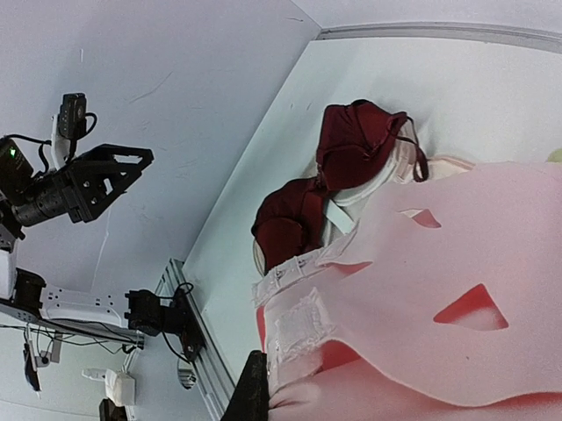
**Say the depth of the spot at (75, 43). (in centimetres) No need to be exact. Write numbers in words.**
forty-six centimetres

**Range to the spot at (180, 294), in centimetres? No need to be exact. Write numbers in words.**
seventy centimetres

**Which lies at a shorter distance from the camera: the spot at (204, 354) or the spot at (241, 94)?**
the spot at (204, 354)

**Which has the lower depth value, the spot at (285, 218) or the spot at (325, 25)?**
the spot at (285, 218)

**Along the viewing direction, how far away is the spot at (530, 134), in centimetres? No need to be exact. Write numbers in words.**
twenty-five centimetres

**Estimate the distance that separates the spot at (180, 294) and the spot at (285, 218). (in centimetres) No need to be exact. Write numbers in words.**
thirty-nine centimetres

